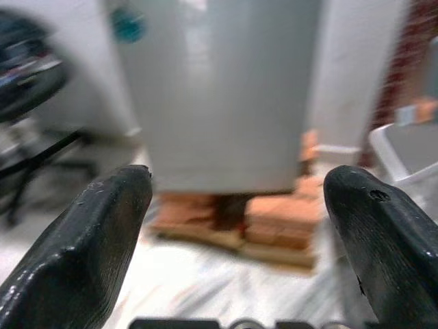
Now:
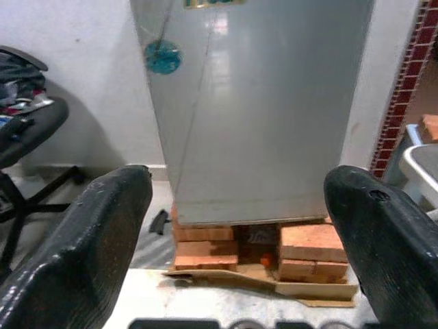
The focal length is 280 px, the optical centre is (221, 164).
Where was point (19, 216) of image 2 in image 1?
[27, 172]
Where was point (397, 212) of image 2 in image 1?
on the gripper
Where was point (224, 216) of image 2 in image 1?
[197, 180]
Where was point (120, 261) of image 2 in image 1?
on the gripper
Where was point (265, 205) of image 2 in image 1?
[234, 172]
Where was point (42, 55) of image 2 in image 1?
[47, 21]
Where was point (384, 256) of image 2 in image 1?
on the gripper
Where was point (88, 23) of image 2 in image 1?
out of view
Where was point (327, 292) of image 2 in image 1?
[290, 259]
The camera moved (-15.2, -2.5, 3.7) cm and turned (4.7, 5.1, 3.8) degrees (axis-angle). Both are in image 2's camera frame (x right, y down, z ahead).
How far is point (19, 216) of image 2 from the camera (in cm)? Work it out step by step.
In image 1: (27, 172)
Lens distortion: small
With the camera's turn undone = (27, 172) rotated by (-4.7, -5.1, -3.8) degrees = (-12, 211)
Shift in x = -12 - 19 = -31 px
Pixels from centre = -12 - 221 = -233 px
Depth = (focal length * move right - pixels from centre * move ahead) / shift = (280 * (-15.2) - (-233) * 3.7) / (-31) = (-4256 - (-862.1)) / (-31) = -3393.9 / (-31) = 109.5 cm
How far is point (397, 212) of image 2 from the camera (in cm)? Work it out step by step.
In image 1: it moves with the camera, so can't triangulate
Depth ~ 6.8 cm
